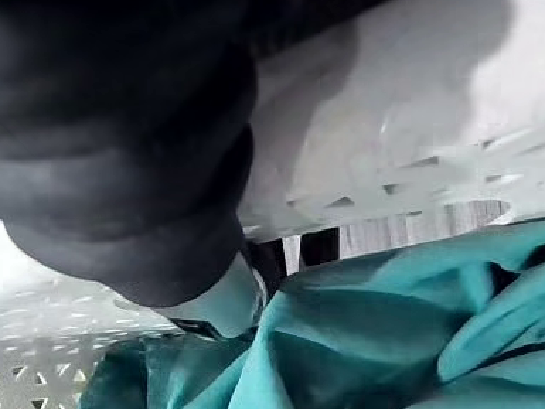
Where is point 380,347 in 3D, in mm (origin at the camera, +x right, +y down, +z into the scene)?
(30, 40, 115)

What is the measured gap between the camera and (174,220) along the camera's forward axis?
6.4 centimetres

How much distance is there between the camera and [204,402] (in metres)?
0.139

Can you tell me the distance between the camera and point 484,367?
114 mm

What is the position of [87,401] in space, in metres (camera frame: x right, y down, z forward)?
(-0.081, 0.086, 0.186)

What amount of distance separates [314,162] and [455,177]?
2.7 centimetres

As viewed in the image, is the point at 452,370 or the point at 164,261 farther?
the point at 452,370

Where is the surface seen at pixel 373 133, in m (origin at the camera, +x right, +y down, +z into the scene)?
(0.017, -0.012, 0.072)

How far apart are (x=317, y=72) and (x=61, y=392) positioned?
0.199 m

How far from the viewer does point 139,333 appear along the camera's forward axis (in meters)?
0.181

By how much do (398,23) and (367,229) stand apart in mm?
48

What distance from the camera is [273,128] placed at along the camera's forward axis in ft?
0.252

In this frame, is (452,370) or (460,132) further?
(452,370)

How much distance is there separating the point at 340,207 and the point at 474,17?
0.041 m

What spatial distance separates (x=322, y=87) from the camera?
0.235 feet

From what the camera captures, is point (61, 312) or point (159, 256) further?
point (61, 312)

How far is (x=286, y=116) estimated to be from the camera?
0.247 ft

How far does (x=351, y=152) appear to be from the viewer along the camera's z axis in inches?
2.91

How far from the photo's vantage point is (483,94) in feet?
0.208

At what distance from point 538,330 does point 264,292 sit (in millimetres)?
80
